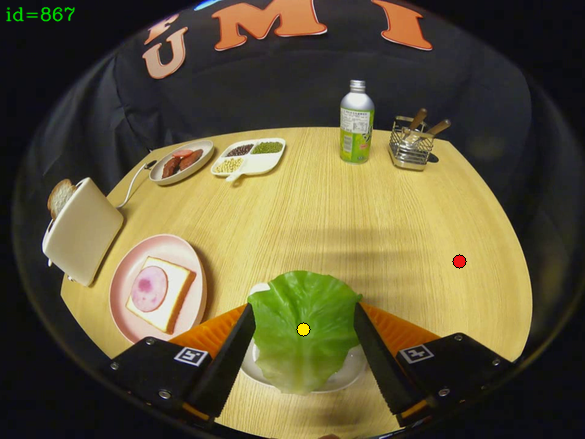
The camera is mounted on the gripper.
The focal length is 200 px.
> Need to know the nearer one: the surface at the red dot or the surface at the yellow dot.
the surface at the yellow dot
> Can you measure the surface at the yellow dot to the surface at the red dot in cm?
22.9 centimeters
